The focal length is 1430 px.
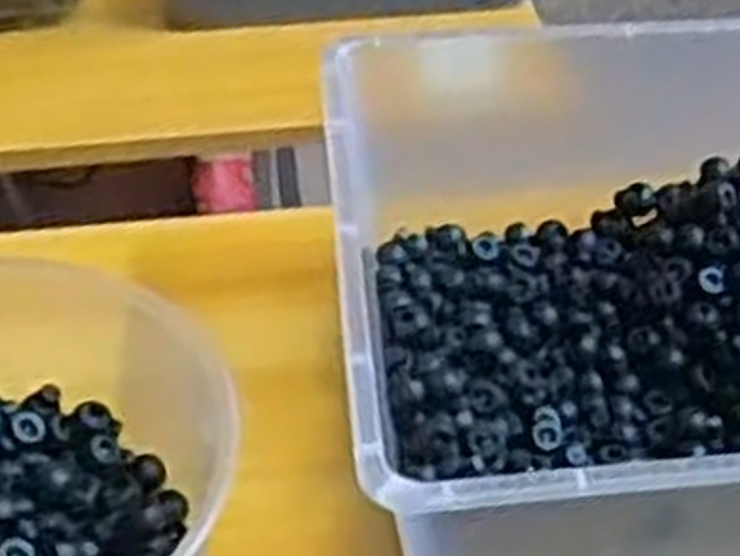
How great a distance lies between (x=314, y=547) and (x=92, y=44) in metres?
0.476

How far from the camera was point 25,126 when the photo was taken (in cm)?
98.7

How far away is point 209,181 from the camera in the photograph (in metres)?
1.486

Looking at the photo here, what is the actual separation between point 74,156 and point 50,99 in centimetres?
4.1

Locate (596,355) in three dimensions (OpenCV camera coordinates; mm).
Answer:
(109, 37, 681)

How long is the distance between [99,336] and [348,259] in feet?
0.543

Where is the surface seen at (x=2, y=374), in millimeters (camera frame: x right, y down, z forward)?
(-163, 44, 657)

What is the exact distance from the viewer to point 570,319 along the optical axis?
27.14 inches

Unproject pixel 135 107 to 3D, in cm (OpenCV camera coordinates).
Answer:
(-15.7, -11.5, 99.9)

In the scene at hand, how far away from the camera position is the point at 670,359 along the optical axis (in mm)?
674

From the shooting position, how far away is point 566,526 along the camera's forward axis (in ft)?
1.761

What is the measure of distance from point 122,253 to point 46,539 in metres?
0.241

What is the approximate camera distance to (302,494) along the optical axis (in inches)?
25.62

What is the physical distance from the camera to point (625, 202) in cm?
72.2

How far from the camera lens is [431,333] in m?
0.664

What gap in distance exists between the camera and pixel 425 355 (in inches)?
25.76

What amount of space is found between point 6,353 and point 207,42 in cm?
38.5

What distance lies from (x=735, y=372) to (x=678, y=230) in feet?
0.272
